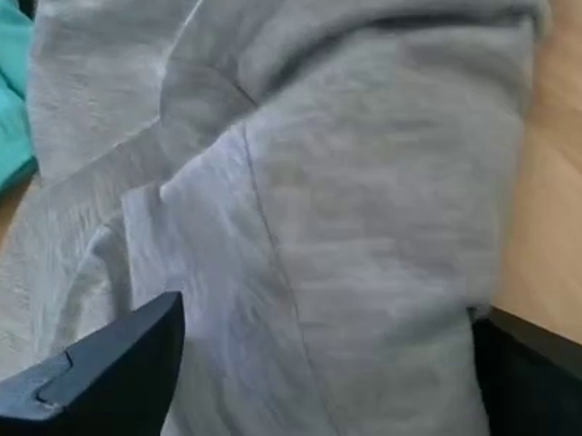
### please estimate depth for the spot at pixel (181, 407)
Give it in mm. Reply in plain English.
Approximately 113 millimeters.

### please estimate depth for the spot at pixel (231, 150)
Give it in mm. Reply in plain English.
Approximately 110 millimeters.

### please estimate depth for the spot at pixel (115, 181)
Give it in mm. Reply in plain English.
Approximately 153 millimeters.

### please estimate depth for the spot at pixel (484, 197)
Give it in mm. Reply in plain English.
Approximately 99 millimeters.

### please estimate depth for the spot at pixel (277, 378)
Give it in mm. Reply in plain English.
Approximately 99 millimeters.

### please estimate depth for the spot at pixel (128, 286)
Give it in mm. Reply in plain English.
Approximately 140 millimeters.

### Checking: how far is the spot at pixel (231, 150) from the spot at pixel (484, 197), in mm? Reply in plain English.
About 55 millimeters.

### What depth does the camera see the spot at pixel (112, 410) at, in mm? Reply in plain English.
It's 68 millimeters away.

